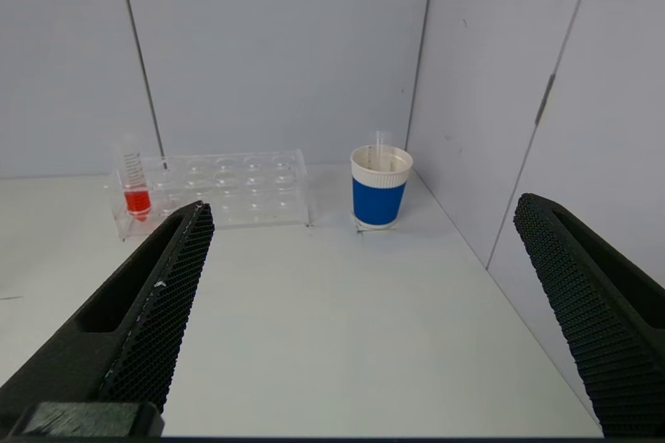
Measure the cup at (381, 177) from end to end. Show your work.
True span ≈ 10.9 cm
Edge pixels: (381, 144), (381, 228)
Apparent span = 228 - 144 = 84 px
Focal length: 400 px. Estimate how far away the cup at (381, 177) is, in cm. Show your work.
Depth = focal length * true span / apparent span = 400 * 10.9 / 84 = 51.9 cm
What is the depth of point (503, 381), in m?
0.352
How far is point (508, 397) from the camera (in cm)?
34.0
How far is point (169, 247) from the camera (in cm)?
10.0
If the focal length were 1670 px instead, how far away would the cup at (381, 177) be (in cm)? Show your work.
Depth = focal length * true span / apparent span = 1670 * 10.9 / 84 = 216.7 cm
